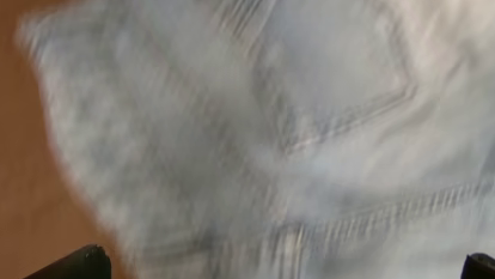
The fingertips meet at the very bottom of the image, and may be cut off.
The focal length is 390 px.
The lateral offset of the denim from the gripper fingertips is 3.8 centimeters right.
The remaining forward travel before the fingers are even with the denim is 17.5 centimeters.
